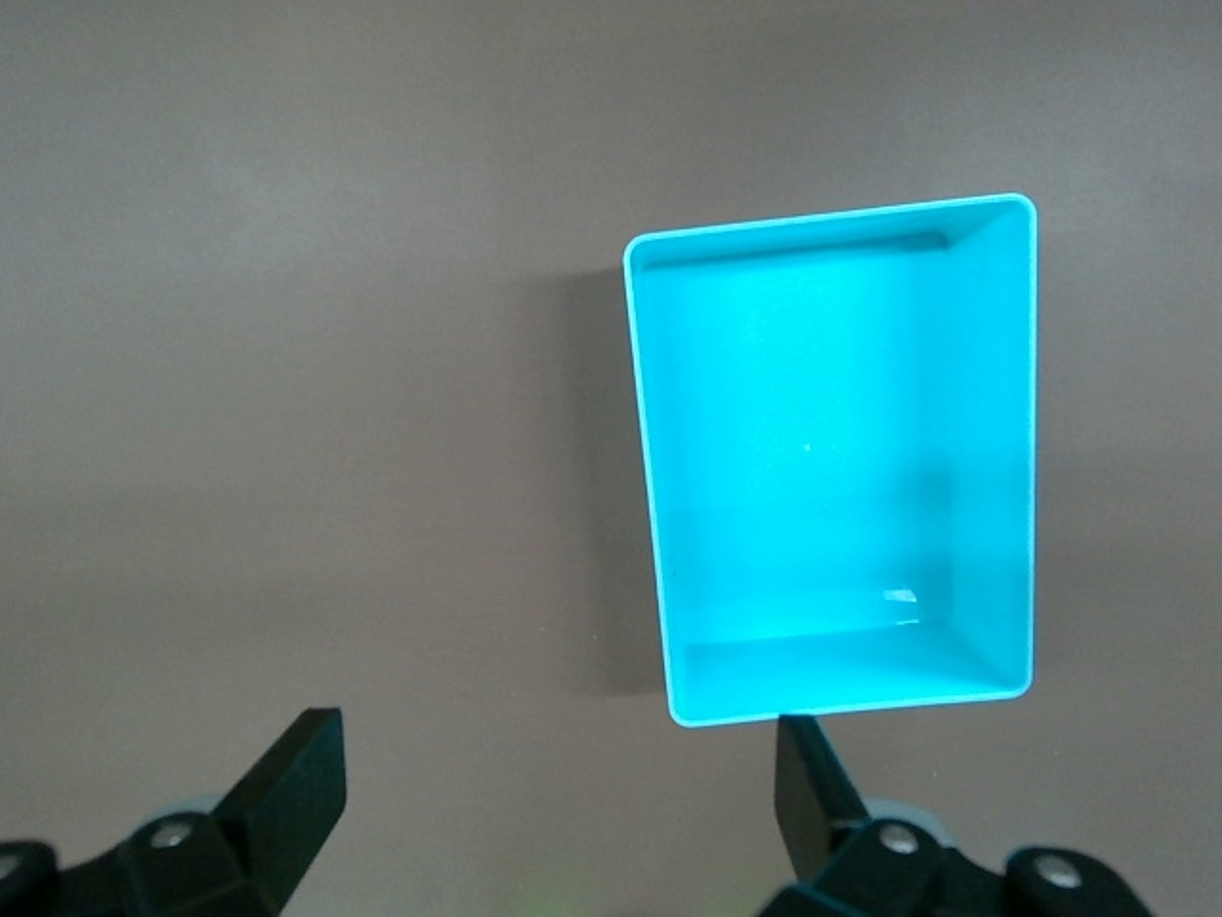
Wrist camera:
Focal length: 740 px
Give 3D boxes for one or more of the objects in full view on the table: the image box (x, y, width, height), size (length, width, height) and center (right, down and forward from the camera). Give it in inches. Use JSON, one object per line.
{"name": "blue plastic bin", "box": [624, 195, 413, 531], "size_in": [12.6, 9.4, 3.9], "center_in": [5.7, 0.1, 20.0]}

